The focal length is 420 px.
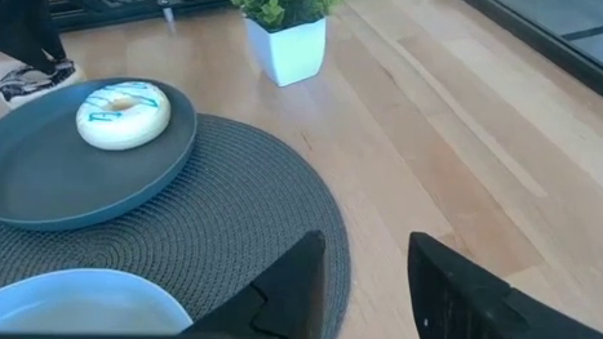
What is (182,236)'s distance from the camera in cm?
32.8

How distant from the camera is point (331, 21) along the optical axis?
1.954 feet

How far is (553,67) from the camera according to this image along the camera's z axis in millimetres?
481

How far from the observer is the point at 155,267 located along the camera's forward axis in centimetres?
30.9

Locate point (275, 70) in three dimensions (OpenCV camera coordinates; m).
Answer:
(-0.027, -0.106, 0.458)

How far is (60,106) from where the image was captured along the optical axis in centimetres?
45.8

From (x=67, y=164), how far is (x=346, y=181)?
0.845 ft

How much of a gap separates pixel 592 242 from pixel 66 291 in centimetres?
37.8

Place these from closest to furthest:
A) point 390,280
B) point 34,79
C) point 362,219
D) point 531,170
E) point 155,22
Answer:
point 390,280 < point 362,219 < point 531,170 < point 34,79 < point 155,22

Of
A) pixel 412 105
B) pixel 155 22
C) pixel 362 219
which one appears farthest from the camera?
pixel 155 22

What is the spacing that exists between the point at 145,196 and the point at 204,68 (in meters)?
0.22

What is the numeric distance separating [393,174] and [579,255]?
0.16 meters

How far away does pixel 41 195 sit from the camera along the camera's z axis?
372 mm

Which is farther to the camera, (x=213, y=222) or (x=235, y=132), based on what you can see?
(x=235, y=132)

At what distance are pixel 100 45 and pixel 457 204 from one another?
0.50 metres

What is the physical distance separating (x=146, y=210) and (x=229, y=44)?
28.7 cm

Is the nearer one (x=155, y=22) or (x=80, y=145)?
(x=80, y=145)

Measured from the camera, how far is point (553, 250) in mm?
298

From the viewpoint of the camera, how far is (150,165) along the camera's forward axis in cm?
38.9

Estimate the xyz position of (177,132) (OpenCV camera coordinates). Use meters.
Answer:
(-0.119, -0.036, 0.419)

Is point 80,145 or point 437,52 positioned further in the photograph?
point 437,52

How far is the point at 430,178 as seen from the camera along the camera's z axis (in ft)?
1.18

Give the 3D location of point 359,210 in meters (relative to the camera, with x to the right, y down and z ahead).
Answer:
(0.048, 0.034, 0.338)
